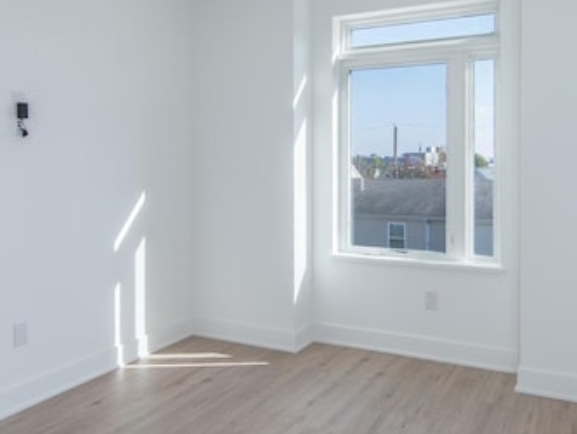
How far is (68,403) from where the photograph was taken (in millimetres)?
3462

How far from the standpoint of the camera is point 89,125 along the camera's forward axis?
12.3 feet

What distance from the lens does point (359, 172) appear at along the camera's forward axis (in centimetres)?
448

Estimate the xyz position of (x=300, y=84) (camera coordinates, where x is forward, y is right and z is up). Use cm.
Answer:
(430, 9, 97)

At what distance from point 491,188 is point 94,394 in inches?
111

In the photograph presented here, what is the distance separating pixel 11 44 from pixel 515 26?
9.88 feet

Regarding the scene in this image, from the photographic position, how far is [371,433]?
3089 mm

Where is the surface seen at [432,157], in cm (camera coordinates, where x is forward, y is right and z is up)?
(417, 102, 43)

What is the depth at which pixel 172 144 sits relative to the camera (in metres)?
4.45

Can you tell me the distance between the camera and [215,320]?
4649 mm

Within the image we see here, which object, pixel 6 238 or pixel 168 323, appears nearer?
pixel 6 238

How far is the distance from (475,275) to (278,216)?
1431 millimetres

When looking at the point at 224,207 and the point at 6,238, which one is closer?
the point at 6,238

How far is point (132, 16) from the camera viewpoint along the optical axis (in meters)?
4.02

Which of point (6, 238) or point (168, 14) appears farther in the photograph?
point (168, 14)

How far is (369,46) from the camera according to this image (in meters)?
4.33

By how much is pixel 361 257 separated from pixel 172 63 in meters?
2.01

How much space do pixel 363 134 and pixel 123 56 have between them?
1.78 m

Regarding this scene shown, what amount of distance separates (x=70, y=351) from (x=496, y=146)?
299cm

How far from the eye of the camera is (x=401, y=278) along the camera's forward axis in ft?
13.9

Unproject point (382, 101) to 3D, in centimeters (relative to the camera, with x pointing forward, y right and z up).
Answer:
(431, 69, 85)
